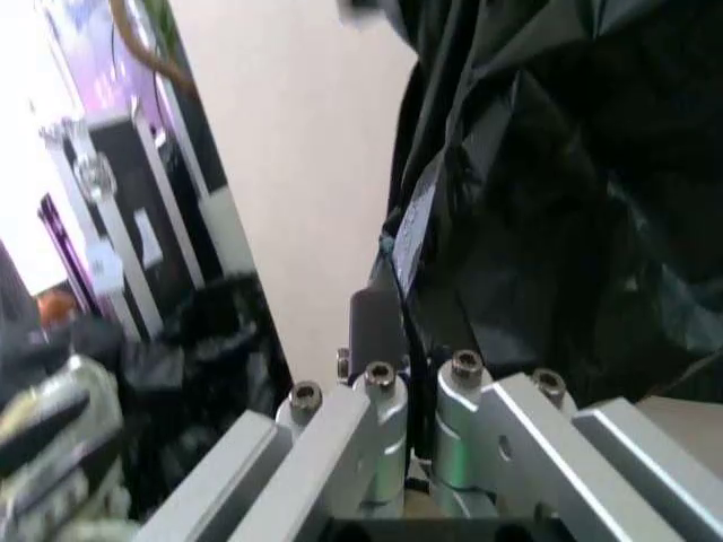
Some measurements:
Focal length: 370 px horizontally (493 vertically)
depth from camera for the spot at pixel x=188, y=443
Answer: 760 mm
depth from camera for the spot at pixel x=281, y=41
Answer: 536 mm
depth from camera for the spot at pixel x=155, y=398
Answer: 830 mm
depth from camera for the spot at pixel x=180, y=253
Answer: 1074 mm
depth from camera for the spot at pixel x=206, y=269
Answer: 1149 mm
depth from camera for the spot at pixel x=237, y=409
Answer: 918 mm
